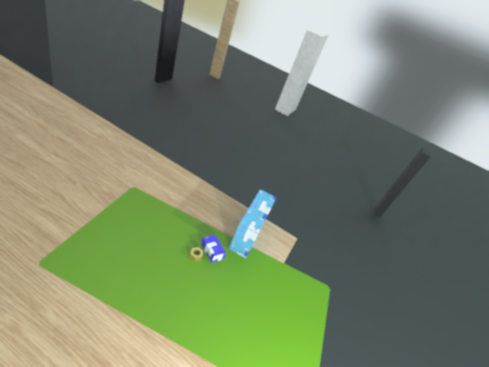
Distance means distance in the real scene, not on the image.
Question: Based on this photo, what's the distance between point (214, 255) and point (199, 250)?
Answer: About 2 inches.

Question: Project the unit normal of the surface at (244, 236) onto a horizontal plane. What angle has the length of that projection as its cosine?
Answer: About 0 degrees.

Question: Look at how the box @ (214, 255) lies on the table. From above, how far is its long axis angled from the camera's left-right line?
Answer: About 58 degrees.

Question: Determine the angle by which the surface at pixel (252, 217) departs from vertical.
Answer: About 90 degrees.

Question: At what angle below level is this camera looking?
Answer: About 37 degrees.

